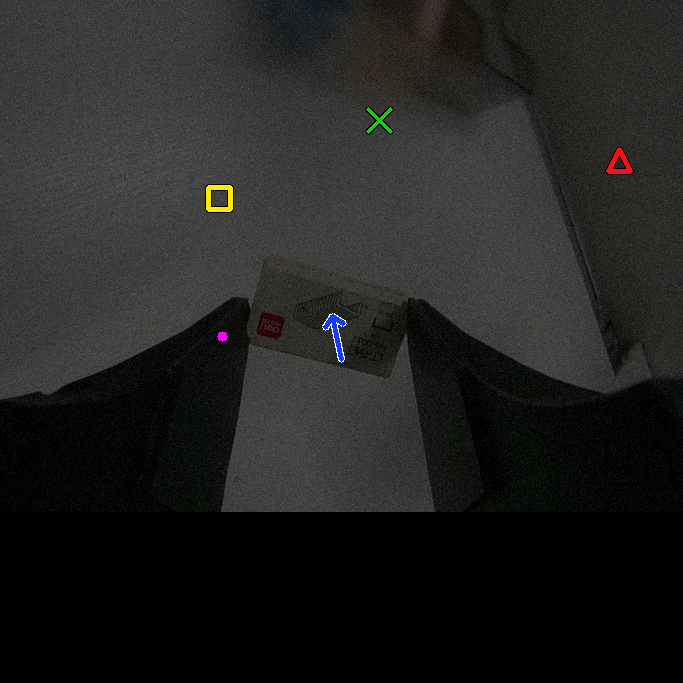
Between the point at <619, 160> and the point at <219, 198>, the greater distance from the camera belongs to the point at <619, 160>.
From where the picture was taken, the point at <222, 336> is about 4 inches away.
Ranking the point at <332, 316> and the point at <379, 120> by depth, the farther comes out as the point at <379, 120>.
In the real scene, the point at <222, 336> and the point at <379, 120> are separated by 10 inches, point to point.
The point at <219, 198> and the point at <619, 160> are 18 inches apart.
